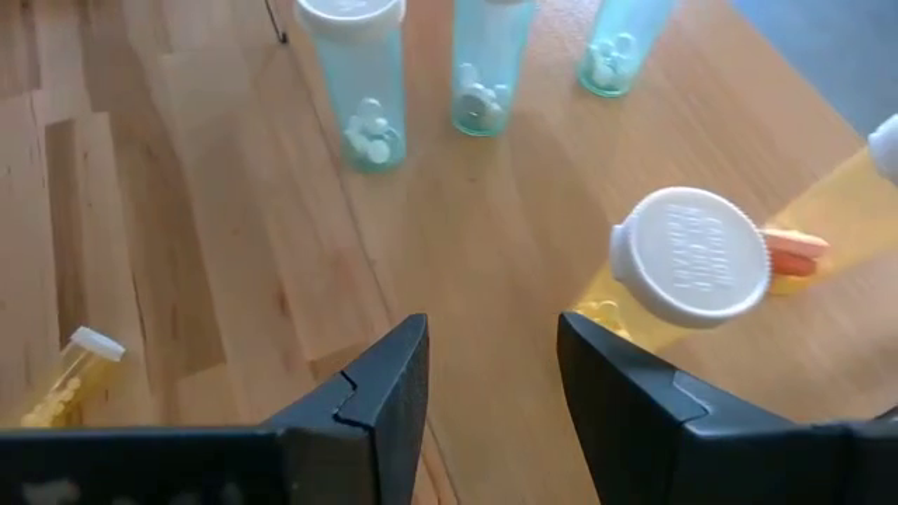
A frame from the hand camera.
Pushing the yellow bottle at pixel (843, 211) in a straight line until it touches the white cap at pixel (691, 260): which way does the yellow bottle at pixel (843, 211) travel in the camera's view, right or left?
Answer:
Left.
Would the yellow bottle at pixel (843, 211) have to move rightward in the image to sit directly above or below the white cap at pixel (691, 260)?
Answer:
No.
